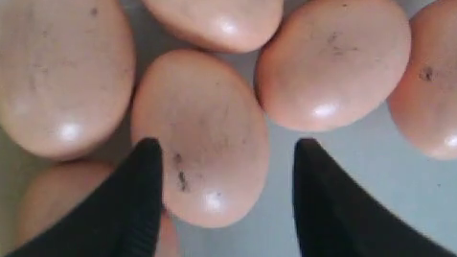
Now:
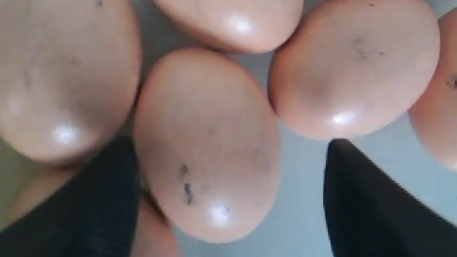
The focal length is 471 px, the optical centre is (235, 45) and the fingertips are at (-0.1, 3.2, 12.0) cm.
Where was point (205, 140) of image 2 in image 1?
[197, 132]
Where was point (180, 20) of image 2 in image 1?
[170, 24]
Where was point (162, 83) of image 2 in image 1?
[156, 83]
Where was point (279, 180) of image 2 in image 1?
[266, 169]
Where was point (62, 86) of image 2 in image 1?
[64, 88]
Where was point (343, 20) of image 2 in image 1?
[320, 20]
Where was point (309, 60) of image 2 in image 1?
[291, 58]
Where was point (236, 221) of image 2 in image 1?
[228, 205]
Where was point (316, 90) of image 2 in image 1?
[298, 85]
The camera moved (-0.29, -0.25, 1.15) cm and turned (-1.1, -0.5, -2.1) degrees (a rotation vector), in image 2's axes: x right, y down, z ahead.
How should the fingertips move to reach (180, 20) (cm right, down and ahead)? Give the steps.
Match in image 1: (170, 24)
Lens distortion: small
With the camera's turn undone = (170, 24) rotated by (1.1, 0.5, 2.1) degrees = (175, 13)
Shift in y = 13 − 20 = -7 px, too small to triangulate
Estimated depth ≈ 12.6 cm
Right of the camera = (x − centre x) × depth / focal length = (180 − 235) × 12.6 / 471 = -1.5 cm
Down from the camera = (y − centre y) × depth / focal length = (20 − 45) × 12.6 / 471 = -0.7 cm
Offset = (right, down, depth) − fingertips = (-1.5, -0.7, 12.6) − (-0.1, 3.2, 12.0) = (-1.4, -3.9, 0.6) cm
Between the fingers? no
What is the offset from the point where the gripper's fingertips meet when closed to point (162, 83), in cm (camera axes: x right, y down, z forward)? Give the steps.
Match in image 1: (156, 83)
Lens distortion: small
With the camera's turn undone = (156, 83) rotated by (1.1, 0.5, 2.1) degrees = (159, 71)
Shift in y = 71 − 83 = -12 px
Pixels from centre = 71 − 45 = 26 px
Depth = (focal length × move down − pixels from centre × move ahead) / shift = (471 × (-0.25) − 26 × 1.15) / (-12) = (-117.75 − 29.9) / (-12) = -147.65 / (-12) = 12.3 cm
Right of the camera = (x − centre x) × depth / focal length = (162 − 235) × 12.3 / 471 = -1.9 cm
Down from the camera = (y − centre y) × depth / focal length = (83 − 45) × 12.3 / 471 = 1.0 cm
Offset = (right, down, depth) − fingertips = (-1.9, 1.0, 12.3) − (-0.1, 3.2, 12.0) = (-1.8, -2.2, 0.3) cm
Between the fingers? no
